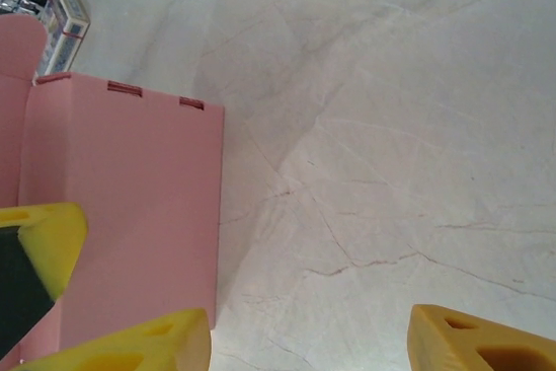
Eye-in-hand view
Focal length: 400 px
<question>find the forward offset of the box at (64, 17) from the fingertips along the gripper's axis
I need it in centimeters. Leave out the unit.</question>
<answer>34.3</answer>
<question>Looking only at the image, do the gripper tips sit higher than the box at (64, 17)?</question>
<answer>no</answer>
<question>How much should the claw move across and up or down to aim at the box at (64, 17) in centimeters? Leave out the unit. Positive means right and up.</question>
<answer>(-23.3, 4.4)</answer>
